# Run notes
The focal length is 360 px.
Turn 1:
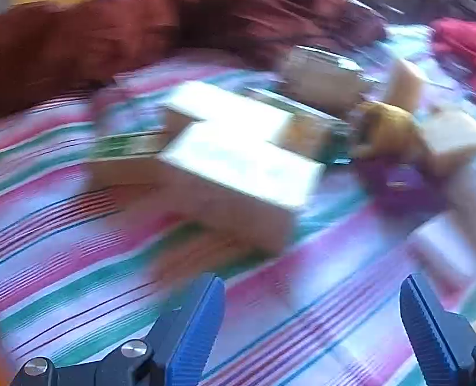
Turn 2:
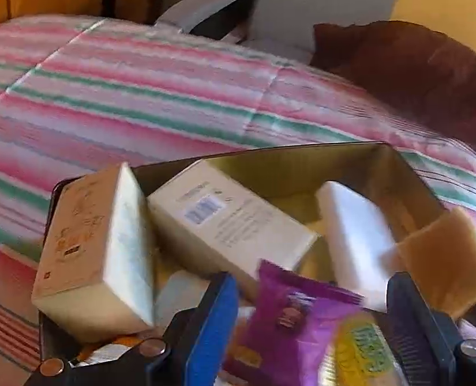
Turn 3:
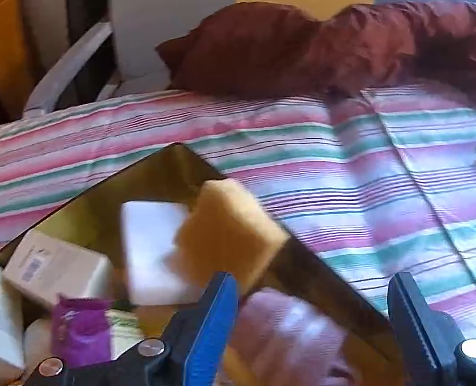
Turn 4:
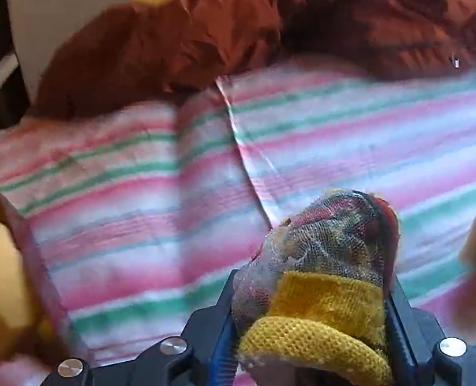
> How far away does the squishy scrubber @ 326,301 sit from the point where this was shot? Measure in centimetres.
8.3
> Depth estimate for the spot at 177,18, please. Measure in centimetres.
30.8
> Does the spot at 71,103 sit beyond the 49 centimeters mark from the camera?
No.
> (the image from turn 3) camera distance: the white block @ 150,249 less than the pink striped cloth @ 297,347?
No.
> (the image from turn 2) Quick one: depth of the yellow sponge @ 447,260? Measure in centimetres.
18.5
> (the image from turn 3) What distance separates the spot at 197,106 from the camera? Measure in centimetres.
45.6
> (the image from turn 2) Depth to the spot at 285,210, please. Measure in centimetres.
29.0
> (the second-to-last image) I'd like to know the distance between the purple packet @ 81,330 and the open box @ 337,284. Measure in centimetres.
15.5
